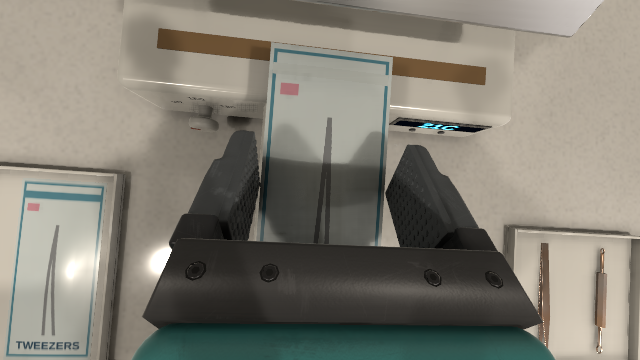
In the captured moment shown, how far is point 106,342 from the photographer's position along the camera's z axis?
230 mm

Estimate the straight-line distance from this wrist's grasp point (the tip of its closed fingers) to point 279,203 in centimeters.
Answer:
3.6

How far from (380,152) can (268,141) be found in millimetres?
68

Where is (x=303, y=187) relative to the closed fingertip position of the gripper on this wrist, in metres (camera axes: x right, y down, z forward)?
(-0.014, 0.012, 0.008)

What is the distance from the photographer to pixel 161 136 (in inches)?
9.59

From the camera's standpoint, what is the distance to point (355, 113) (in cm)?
14.5

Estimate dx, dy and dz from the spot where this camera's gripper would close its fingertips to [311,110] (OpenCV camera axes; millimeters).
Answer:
(-9, -33, 11)

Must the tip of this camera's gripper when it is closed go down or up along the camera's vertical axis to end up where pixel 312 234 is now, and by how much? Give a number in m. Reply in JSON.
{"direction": "down", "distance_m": 0.039}

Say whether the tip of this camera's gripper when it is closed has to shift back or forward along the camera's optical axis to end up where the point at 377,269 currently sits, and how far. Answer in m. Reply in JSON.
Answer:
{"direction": "back", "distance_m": 0.067}

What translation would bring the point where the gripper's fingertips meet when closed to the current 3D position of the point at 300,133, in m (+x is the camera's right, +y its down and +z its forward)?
(-0.016, -0.020, 0.010)

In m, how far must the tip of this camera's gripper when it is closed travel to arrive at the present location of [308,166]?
0.014

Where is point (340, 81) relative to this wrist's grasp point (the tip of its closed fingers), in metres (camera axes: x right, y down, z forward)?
(0.008, -0.052, 0.014)

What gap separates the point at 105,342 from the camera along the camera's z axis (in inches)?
9.00

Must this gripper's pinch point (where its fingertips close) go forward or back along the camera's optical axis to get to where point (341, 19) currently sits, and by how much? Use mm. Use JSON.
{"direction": "forward", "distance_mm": 60}

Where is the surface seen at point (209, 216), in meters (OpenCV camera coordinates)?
(-0.035, 0.012, 0.076)

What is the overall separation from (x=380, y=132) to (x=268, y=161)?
0.070 meters

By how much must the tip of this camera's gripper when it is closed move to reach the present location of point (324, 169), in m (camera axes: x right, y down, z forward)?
(-0.002, 0.002, 0.008)

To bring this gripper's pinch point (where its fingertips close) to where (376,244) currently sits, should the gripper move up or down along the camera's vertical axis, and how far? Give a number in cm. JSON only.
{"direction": "down", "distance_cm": 4.7}

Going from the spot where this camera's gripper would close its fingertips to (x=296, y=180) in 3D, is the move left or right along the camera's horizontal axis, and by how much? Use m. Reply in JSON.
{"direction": "left", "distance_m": 0.018}

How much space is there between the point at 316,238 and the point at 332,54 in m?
0.111
